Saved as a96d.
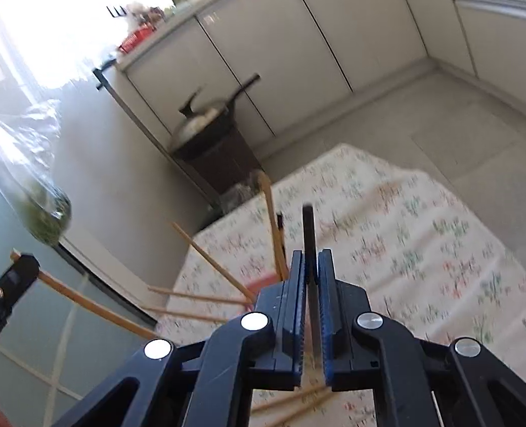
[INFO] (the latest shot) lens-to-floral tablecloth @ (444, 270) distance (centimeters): 35
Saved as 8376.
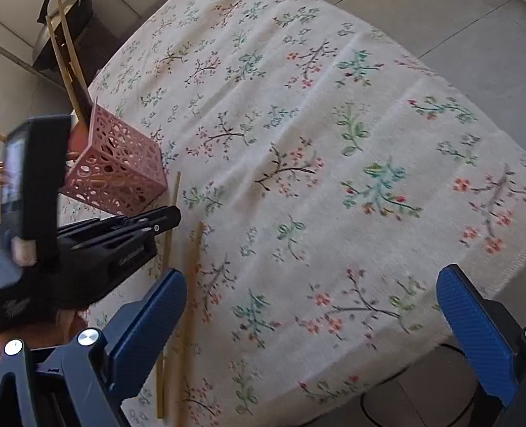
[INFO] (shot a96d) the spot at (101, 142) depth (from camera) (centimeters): 92
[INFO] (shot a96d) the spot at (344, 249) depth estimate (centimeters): 48
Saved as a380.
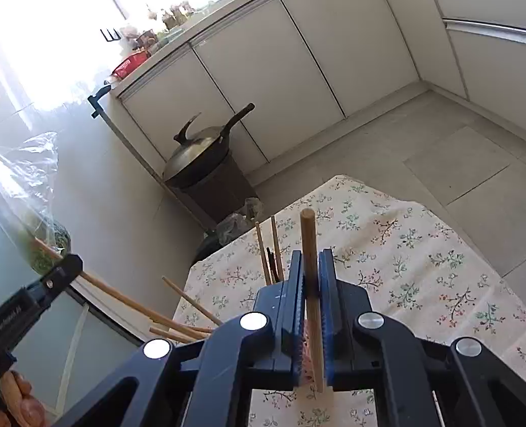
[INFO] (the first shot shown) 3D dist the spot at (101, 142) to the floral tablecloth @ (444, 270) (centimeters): 101
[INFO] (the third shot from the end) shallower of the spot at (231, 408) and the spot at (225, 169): spot at (231, 408)
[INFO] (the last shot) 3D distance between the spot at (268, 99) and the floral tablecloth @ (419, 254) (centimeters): 101
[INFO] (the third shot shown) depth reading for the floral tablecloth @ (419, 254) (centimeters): 43
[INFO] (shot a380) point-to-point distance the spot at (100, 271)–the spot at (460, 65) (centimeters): 126
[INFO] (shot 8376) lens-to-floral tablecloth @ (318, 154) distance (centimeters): 23
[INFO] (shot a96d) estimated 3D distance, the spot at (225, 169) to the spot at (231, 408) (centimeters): 115
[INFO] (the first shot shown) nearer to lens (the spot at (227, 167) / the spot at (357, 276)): spot at (357, 276)
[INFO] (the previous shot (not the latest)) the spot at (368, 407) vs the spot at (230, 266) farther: spot at (368, 407)
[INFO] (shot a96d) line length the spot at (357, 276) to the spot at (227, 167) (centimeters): 83
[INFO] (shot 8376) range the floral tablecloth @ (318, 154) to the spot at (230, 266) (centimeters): 11
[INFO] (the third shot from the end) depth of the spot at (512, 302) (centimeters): 26
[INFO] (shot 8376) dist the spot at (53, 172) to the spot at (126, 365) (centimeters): 11
